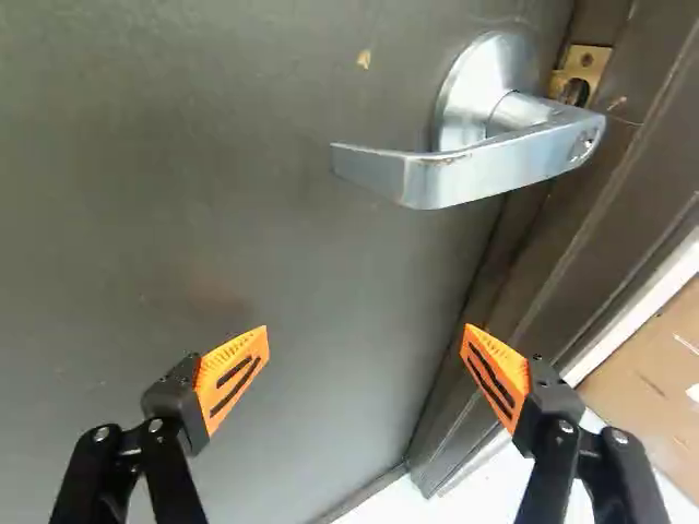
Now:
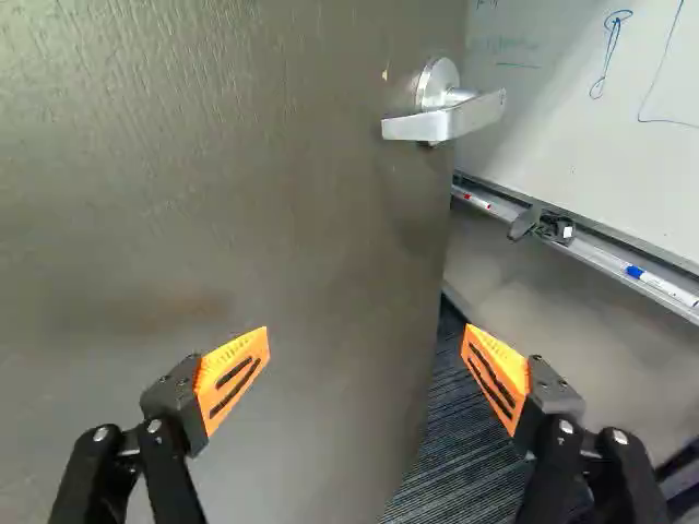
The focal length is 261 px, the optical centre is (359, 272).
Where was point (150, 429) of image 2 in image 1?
on the gripper
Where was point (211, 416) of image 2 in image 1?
on the gripper
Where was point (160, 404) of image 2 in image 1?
on the gripper
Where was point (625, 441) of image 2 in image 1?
on the gripper
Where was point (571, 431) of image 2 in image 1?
on the gripper
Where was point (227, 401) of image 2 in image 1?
on the gripper
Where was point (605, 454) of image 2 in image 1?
on the gripper
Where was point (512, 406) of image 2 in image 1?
on the gripper
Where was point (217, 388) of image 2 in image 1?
on the gripper
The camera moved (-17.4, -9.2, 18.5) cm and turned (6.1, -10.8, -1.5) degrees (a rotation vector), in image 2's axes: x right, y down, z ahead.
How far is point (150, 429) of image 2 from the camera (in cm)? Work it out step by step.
In image 1: it moves with the camera, so can't triangulate
Estimated depth ≈ 9.9 cm
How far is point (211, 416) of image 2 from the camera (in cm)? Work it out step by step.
In image 1: it moves with the camera, so can't triangulate
Estimated depth ≈ 12.6 cm
